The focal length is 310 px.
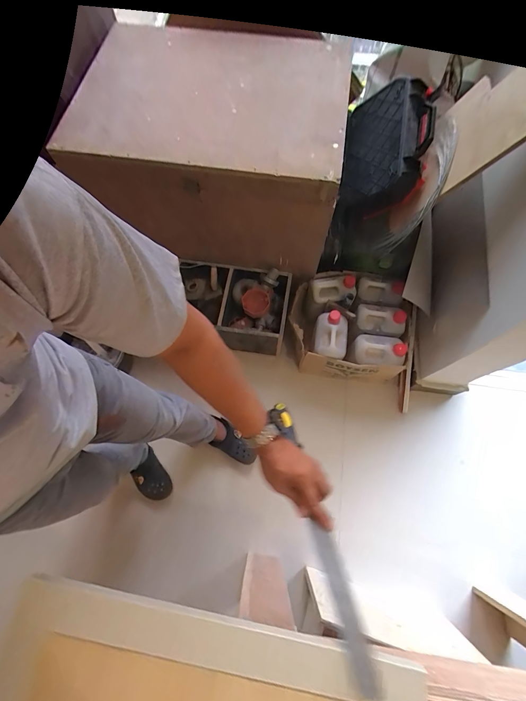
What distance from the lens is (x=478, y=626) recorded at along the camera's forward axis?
980mm

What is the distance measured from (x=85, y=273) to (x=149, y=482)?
3.465 feet

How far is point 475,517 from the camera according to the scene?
1124 mm

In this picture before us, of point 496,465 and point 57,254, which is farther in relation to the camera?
point 496,465

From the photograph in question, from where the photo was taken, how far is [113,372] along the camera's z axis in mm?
625

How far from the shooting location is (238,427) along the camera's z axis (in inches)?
18.51

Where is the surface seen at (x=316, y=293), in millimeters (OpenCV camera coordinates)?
(206, -220, 1202)

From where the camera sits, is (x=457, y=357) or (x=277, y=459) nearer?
(x=277, y=459)

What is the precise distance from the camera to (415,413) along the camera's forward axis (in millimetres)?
1212

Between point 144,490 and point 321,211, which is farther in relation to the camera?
point 144,490

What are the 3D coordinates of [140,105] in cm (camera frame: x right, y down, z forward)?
(-38.0, -76.2, 97.0)

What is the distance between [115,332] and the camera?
0.964 feet

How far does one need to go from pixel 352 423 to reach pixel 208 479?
632mm

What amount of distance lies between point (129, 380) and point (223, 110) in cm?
89.7

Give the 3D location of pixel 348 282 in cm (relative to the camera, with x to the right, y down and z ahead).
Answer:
(33.0, -26.4, 120.7)

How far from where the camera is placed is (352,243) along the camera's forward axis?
1.161 meters

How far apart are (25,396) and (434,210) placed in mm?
1022

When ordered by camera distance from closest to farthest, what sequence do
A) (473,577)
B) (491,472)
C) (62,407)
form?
(62,407), (473,577), (491,472)

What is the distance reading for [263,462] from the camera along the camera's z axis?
0.495m

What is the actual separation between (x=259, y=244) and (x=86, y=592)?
3.387ft

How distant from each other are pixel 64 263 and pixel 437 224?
1.013 m

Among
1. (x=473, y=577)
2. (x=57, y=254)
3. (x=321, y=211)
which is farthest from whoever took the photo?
(x=473, y=577)

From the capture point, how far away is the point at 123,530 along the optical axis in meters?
1.078
